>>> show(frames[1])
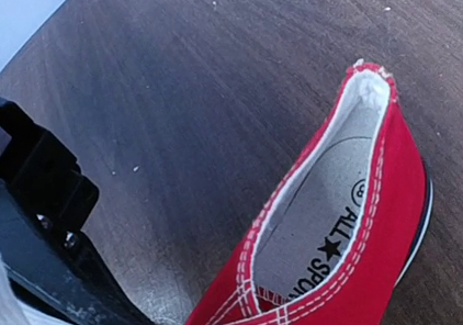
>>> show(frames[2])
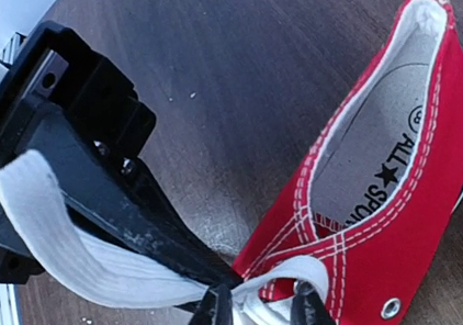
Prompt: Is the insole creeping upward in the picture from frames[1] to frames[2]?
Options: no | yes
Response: yes

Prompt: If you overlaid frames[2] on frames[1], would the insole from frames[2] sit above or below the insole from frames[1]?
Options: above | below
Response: above

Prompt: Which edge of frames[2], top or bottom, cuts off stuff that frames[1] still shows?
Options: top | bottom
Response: top

